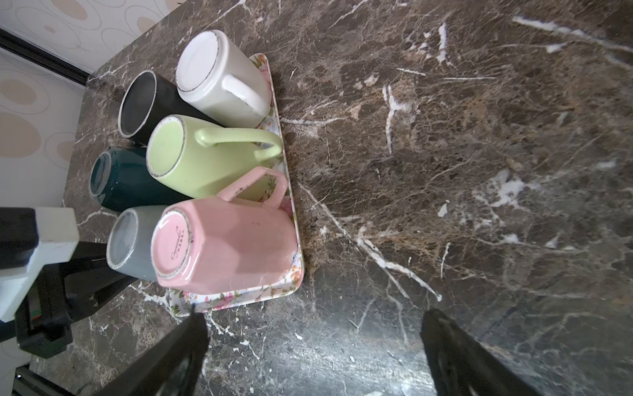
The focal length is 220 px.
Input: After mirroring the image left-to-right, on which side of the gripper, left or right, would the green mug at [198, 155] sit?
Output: right
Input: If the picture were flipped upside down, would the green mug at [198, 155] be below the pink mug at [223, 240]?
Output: yes
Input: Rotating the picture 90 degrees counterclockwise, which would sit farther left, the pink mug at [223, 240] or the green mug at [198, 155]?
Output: the green mug
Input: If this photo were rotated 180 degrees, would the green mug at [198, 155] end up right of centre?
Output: yes
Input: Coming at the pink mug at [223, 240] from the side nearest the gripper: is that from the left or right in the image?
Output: right
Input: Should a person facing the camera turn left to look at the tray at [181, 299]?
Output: no
